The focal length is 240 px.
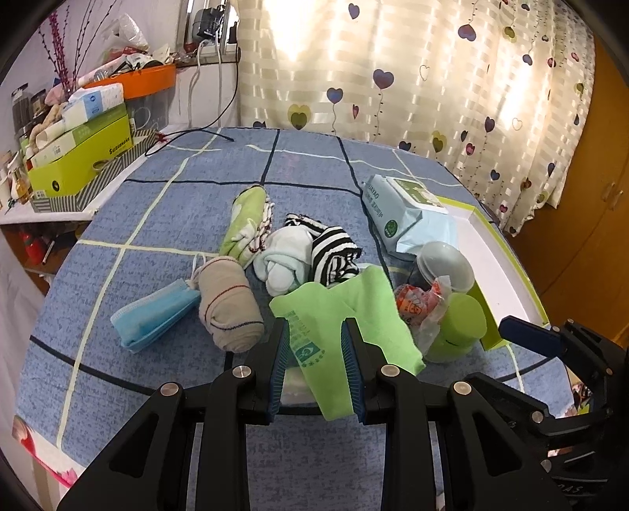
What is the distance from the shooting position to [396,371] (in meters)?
0.08

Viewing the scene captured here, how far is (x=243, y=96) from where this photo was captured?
1.636 feet

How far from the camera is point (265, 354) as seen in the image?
90mm

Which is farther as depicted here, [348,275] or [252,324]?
[348,275]

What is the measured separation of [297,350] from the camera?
0.507 ft

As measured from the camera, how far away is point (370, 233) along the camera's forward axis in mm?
324

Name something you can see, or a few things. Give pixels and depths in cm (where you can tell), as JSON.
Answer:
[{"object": "beige roll", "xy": [226, 302], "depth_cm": 17.3}, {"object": "striped sock", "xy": [333, 260], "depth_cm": 20.9}, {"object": "lime-green cloth", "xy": [345, 313]}, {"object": "blue face mask", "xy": [152, 313], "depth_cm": 15.8}]

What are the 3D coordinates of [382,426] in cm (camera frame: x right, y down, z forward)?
(5.7, 13.4, 16.0)

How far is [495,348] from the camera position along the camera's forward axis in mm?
221

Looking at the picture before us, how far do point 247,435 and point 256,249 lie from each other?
159mm

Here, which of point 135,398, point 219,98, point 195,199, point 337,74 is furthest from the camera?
point 219,98

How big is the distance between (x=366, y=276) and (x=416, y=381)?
9.7 centimetres

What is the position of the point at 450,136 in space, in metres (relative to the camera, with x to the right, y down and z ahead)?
(0.459, -0.422, 0.628)

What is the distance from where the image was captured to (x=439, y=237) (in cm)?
26.7

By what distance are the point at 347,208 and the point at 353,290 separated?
0.21 meters

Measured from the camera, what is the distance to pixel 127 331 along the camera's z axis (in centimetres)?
13.5

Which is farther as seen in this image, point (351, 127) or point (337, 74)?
point (351, 127)

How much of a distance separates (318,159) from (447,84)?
533 mm
